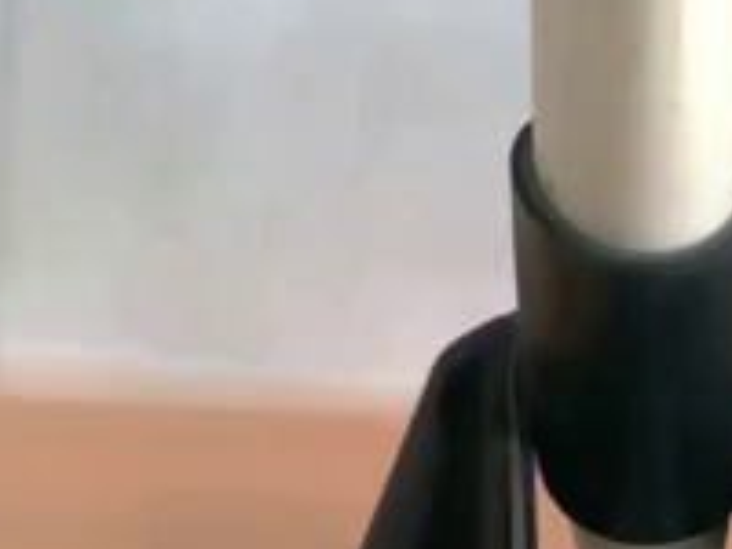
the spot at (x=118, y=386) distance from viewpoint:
28.9 inches
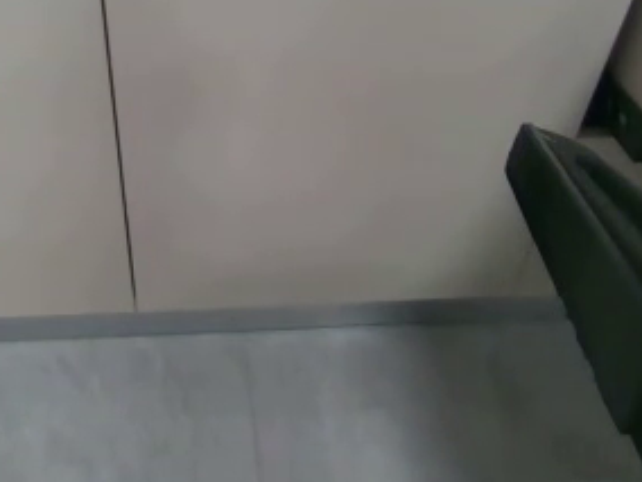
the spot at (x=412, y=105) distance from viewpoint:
26.2 inches
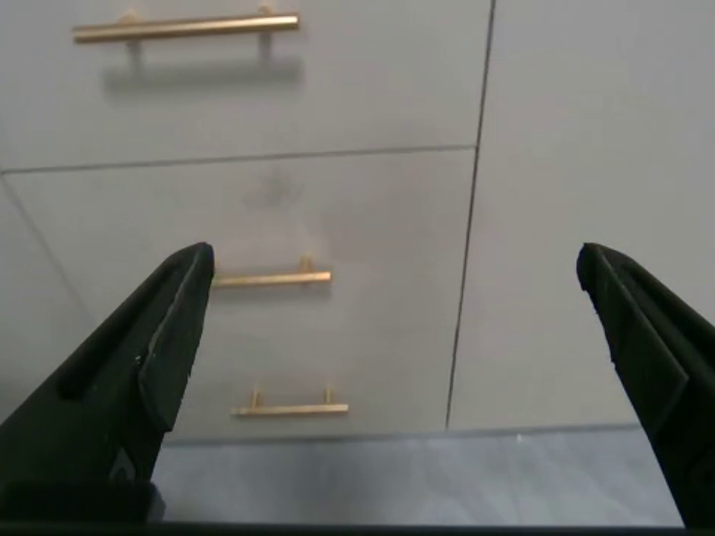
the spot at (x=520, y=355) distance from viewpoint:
26.4 inches
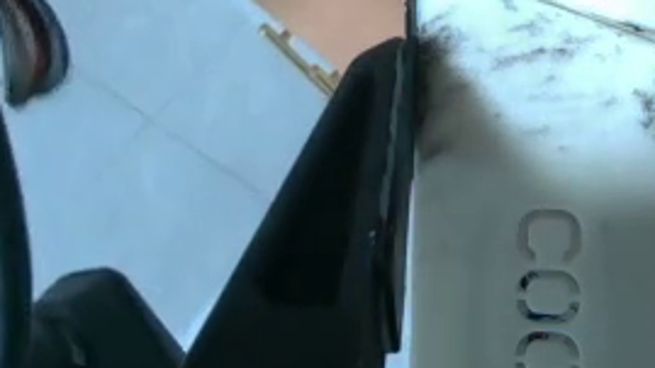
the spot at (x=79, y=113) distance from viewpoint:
46.7 inches
